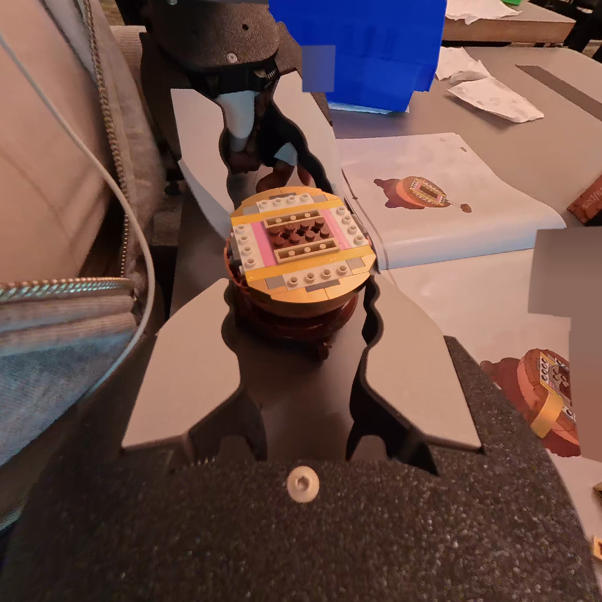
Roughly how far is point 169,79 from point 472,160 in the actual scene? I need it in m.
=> About 0.312 m.
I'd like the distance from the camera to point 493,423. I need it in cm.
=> About 6.3 cm.
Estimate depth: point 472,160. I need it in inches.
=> About 11.9 in.
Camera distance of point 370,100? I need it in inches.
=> About 13.4 in.
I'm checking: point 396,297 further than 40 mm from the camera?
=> Yep.
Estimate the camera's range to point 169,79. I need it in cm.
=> About 15.1 cm.
